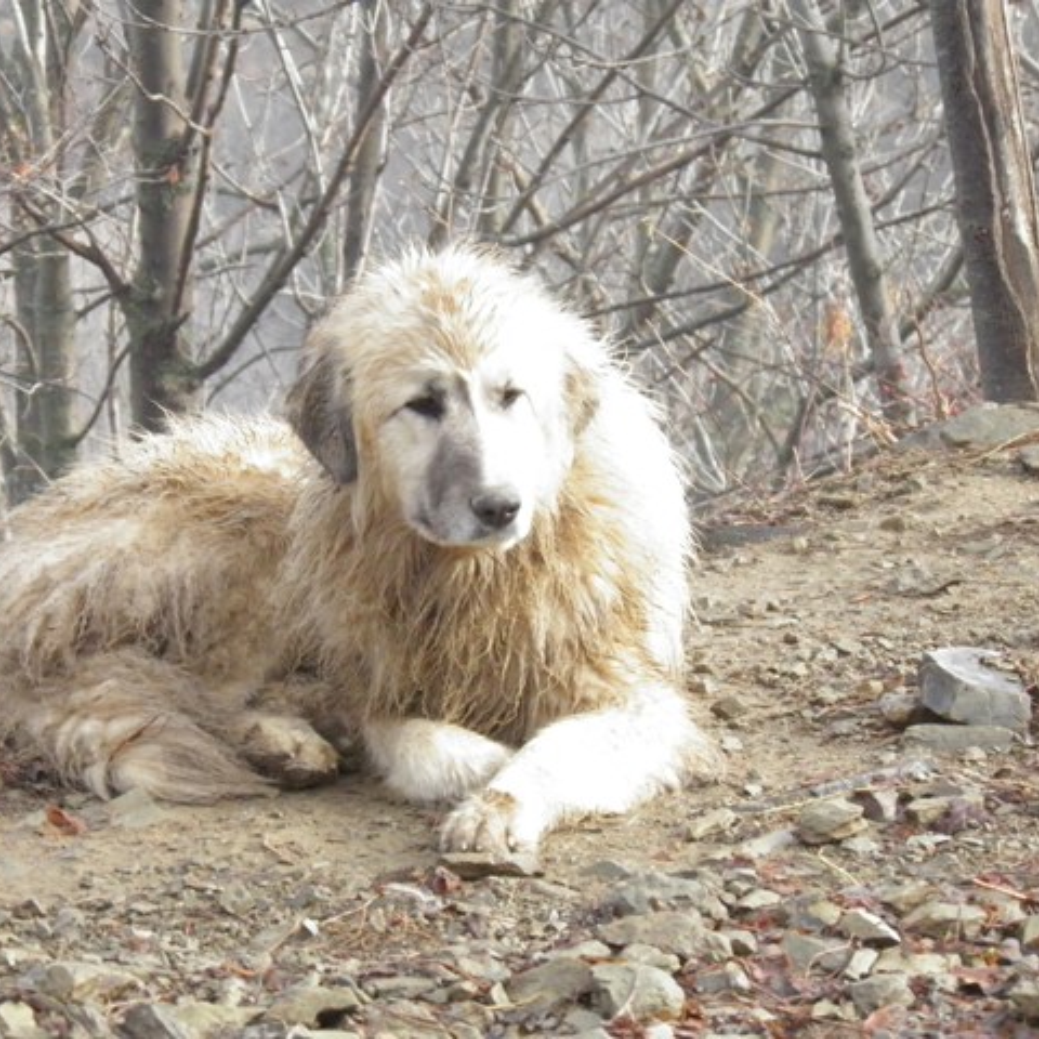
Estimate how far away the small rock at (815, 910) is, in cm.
359.0
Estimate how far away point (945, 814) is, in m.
4.047
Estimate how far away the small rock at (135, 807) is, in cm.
478.1
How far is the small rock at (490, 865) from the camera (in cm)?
405.9
